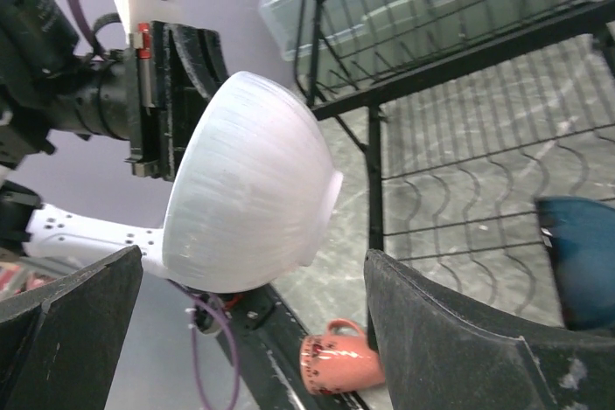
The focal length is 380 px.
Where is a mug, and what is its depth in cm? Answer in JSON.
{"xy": [342, 369], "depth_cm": 43.0}
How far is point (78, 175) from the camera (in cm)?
72.8
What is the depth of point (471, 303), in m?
0.09
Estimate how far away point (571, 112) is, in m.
0.47
